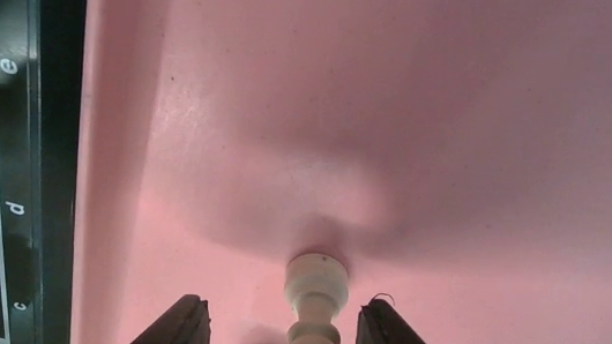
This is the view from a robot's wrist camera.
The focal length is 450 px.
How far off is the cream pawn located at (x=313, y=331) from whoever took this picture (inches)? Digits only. 3.7
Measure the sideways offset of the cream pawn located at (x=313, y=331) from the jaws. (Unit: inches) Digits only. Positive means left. -0.2
